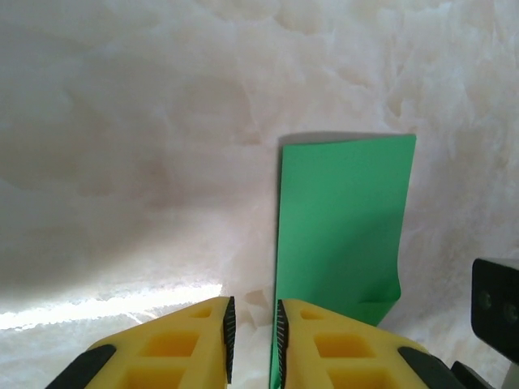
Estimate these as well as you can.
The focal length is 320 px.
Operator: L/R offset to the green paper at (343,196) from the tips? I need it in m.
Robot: right 0.042
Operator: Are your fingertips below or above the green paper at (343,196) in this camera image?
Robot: below
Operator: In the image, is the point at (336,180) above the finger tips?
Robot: yes
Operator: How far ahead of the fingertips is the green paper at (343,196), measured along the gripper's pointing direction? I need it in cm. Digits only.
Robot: 7.2
